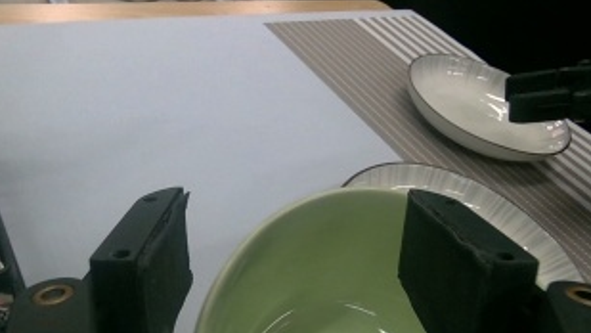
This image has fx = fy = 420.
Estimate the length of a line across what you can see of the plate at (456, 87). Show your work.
Actual span ~ 17.0 cm
Edges: (411, 73), (563, 149)
Span in pixels = sqrt((563 - 411)**2 + (149 - 73)**2) = 170 px
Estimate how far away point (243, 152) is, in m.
0.342
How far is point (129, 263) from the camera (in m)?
0.073
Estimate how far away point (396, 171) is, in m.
0.311
